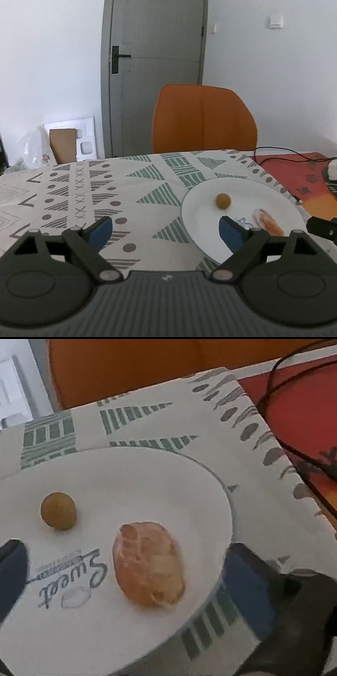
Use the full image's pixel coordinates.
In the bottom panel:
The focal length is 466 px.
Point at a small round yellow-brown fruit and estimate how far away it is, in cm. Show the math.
Pixel: (56, 510)
Edge pixels: (58, 492), (58, 531)
Size in pixels = 531 - 492 = 39 px
Real size: about 2.8 cm
Distance from the camera = focal length * real size / size in pixels = 466 * 2.8 / 39 = 33.5 cm
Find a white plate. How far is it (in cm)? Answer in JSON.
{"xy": [171, 481], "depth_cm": 30.1}
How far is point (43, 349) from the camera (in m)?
1.702
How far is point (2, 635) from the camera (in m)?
0.249
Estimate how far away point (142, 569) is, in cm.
24.7
